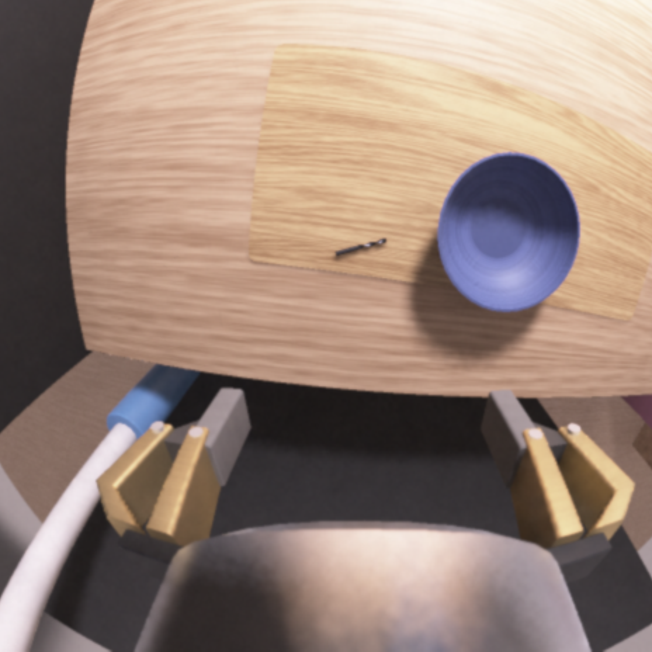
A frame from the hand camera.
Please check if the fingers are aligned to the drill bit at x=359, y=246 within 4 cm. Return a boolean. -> True
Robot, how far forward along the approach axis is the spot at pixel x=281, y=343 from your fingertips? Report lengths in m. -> 0.269
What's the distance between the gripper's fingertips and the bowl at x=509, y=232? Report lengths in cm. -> 31.5
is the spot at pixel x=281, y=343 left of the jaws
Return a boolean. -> True
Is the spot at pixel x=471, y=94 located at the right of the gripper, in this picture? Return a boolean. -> True
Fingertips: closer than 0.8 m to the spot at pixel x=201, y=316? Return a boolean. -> True
